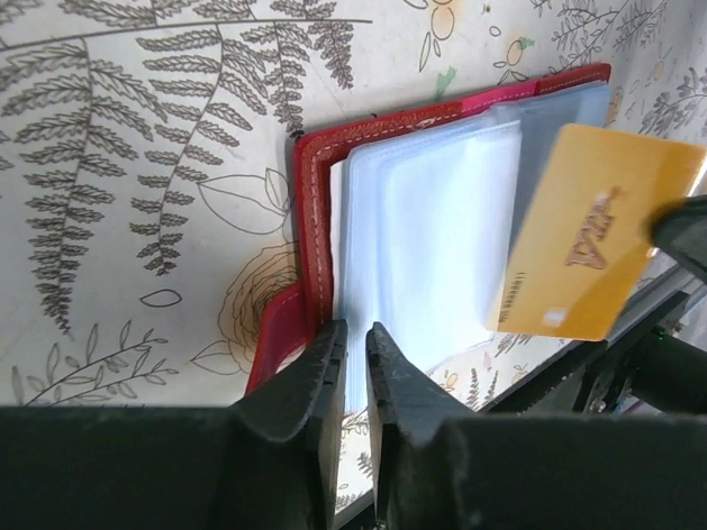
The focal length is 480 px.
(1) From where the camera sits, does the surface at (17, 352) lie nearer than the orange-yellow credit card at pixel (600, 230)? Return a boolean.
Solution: True
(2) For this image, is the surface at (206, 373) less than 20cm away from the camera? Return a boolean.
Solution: True
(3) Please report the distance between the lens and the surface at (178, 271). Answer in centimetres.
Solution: 11.1cm.
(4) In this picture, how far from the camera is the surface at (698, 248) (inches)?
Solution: 6.6in.
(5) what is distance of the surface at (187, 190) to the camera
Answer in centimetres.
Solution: 10.5cm.
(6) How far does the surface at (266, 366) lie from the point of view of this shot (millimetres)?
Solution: 130mm.
